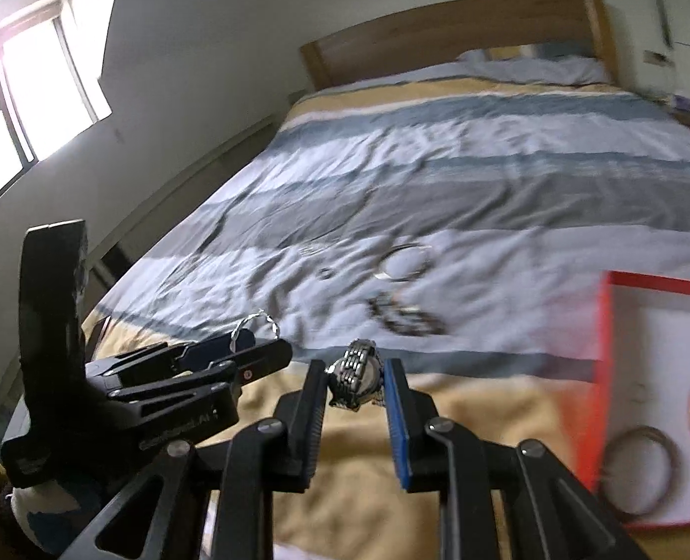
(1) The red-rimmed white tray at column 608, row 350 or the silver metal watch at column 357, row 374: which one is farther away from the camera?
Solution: red-rimmed white tray
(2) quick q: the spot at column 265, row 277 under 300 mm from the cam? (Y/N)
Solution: N
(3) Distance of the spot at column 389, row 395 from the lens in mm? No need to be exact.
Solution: 99
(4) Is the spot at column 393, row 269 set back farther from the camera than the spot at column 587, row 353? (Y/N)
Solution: Y
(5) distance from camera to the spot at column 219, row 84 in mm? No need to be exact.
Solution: 1543
